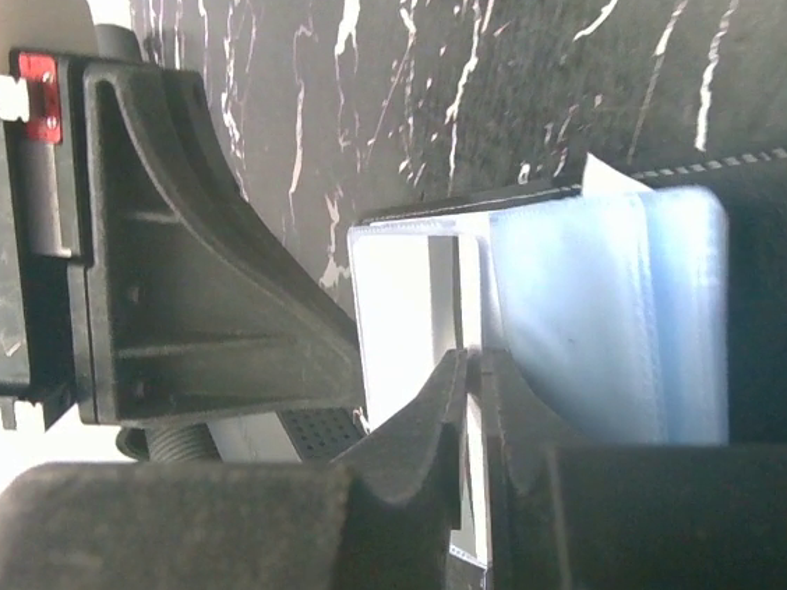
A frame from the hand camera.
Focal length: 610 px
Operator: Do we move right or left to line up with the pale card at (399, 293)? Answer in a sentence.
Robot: For alignment with the pale card at (399, 293), the direction of travel is left.
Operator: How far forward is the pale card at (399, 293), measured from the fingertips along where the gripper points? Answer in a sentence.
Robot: Projected onto the approach axis, the distance from the fingertips to the pale card at (399, 293) comes to 2.4 cm.
